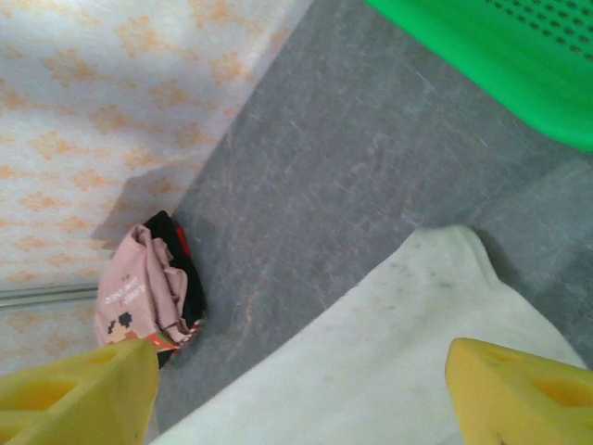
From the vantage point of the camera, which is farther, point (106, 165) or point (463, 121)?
point (106, 165)

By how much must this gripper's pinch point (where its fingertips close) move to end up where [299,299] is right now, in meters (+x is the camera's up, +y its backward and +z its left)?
(-0.064, -0.356, 0.001)

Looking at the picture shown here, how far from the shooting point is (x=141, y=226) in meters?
0.631

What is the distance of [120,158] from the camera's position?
59.8 centimetres

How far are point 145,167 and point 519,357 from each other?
653 mm

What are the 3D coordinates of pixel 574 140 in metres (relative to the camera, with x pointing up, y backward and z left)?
(0.037, -0.168, -0.129)

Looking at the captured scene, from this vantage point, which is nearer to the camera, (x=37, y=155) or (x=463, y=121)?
(x=463, y=121)

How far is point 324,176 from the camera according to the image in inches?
16.61

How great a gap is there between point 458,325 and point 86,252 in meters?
0.786

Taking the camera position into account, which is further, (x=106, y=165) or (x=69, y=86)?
(x=106, y=165)

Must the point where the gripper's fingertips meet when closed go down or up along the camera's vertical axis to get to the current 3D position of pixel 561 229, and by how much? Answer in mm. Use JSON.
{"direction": "up", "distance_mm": 28}

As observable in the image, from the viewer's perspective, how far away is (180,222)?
70.7 cm

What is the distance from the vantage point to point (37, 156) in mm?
533

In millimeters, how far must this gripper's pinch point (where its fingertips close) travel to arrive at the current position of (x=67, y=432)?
52

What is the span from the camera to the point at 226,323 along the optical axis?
574 mm

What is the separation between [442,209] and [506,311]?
0.095 meters

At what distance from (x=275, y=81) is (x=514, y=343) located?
40.9 centimetres

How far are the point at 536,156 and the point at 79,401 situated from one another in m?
0.303

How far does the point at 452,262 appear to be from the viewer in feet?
0.978

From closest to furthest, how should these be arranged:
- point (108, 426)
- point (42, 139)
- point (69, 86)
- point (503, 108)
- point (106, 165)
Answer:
point (108, 426), point (503, 108), point (69, 86), point (42, 139), point (106, 165)

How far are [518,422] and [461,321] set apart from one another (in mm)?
238

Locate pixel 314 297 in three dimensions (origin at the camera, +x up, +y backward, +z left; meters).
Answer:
(-0.092, -0.430, -0.017)

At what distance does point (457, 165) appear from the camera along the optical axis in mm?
307

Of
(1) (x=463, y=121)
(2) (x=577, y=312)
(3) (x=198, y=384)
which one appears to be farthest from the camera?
(3) (x=198, y=384)

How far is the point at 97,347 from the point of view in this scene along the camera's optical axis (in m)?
0.878

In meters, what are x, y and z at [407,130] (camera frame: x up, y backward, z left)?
(0.085, -0.343, -0.101)

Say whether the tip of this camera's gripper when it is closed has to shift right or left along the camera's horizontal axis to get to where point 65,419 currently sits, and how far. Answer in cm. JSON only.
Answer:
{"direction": "left", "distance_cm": 3.9}
